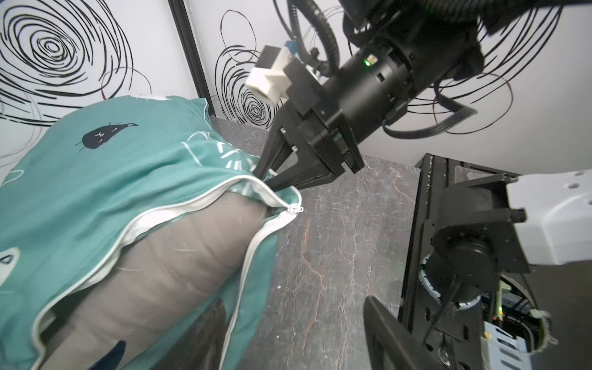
Question: Is the spot at pixel <463, 190> more than 5.7 in from where the picture was taken?
Answer: yes

Question: Determine whether the spot at pixel <81, 246> or the spot at pixel <228, 61> is closer to the camera. Answer in a sentence.
Answer: From the camera's viewpoint, the closer of the spot at pixel <81, 246> and the spot at pixel <228, 61> is the spot at pixel <81, 246>.

Question: Distance from the spot at pixel <228, 61> to the spot at pixel <81, 246>? Answer in inches. Answer in a sentence.
Answer: The 3D distance between the spot at pixel <81, 246> and the spot at pixel <228, 61> comes to 24.7 in.

Question: distance from the spot at pixel <184, 244> to the spot at pixel <181, 330>? Answer in inches. Answer in a sentence.
Answer: Between the spot at pixel <184, 244> and the spot at pixel <181, 330>, the distance is 3.0 in.

